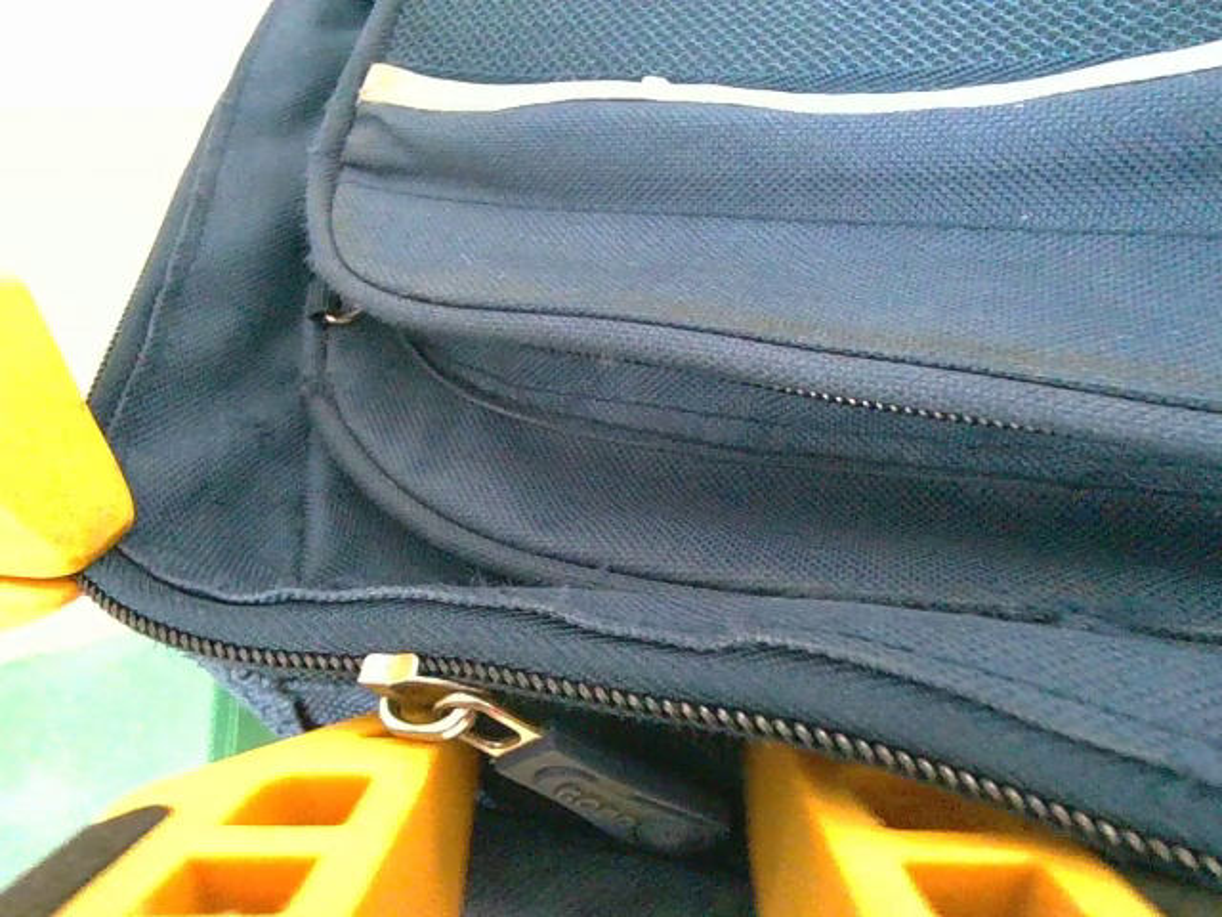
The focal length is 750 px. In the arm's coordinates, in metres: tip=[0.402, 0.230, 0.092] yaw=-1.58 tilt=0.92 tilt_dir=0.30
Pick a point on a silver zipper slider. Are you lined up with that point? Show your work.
Silver zipper slider: at (634, 801)
Going straight down, the gripper lands at: (612, 725)
Offset right in the image ~ 0.007 m
Offset up in the image ~ -0.008 m
Image right, in the arm's axes = (cos(yaw), sin(yaw)) = (cos(-1.58), sin(-1.58)) = (-0.009, -1.000)
Image up, in the arm's axes = (-sin(yaw), cos(yaw)) = (1.000, -0.009)
Move = offset right * image right + offset up * image up = 0.007 * (-0.009, -1.000) + (-0.008) * (1.000, -0.009) = (-0.008, -0.007) m
New position = tip + move = (0.402, 0.230) + (-0.008, -0.007) = (0.394, 0.223) m
Length of the move = sqrt((-0.008)**2 + (-0.007)**2) = 0.011 m
Lined up (within 0.02 m)? 0.011 < 0.02, so yes
